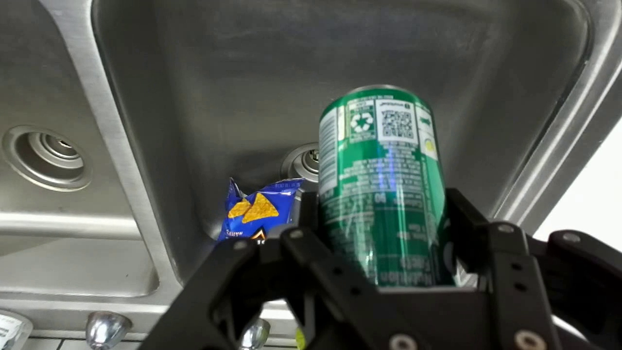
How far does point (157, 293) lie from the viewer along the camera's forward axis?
46.7 cm

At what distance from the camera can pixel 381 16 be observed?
1.127 feet

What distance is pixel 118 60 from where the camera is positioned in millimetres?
278

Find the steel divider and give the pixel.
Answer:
(115, 146)

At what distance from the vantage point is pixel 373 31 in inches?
13.92

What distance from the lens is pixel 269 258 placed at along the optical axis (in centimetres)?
11.7

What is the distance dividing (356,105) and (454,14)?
24.7 centimetres

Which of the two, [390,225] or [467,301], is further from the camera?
[390,225]

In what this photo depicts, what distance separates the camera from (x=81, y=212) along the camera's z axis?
1.682 ft

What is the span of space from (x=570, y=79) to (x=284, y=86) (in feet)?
0.86

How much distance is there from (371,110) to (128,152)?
25.4 centimetres

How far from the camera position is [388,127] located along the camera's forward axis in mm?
149

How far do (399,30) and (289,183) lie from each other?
22.0cm

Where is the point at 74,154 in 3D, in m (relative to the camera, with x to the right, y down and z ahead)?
(-0.314, -0.027, 0.470)

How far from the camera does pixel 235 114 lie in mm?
423

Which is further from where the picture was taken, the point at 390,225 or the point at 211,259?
the point at 390,225

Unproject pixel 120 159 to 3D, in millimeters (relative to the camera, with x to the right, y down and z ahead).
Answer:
(-177, -15, 327)
